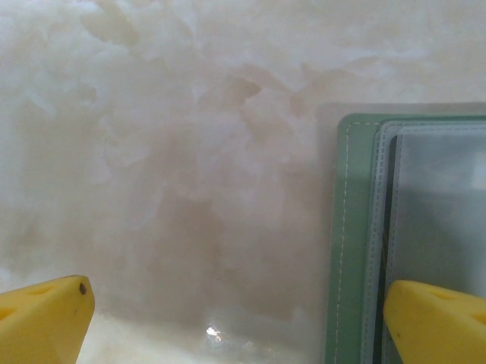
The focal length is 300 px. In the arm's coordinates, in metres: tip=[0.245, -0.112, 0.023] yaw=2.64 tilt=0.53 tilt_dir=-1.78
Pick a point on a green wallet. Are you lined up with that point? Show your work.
Green wallet: at (411, 186)
Where the gripper would land: (247, 280)
Offset right in the picture: about 0.053 m
Offset up in the picture: about 0.034 m
Picture right, in the arm's axes = (cos(yaw), sin(yaw)) = (cos(2.64), sin(2.64)) = (-0.877, 0.481)
Picture up, in the arm's axes = (-sin(yaw), cos(yaw)) = (-0.481, -0.877)
Move = offset right * picture right + offset up * picture up = 0.053 * (-0.877, 0.481) + 0.034 * (-0.481, -0.877) = (-0.063, -0.004) m
Target = tip + move = (0.245, -0.112) + (-0.063, -0.004) = (0.182, -0.116) m
Distance to move = sqrt((-0.063)^2 + (-0.004)^2) = 0.063 m
Lined up (within 0.02 m)? 0.063 >= 0.02, so no
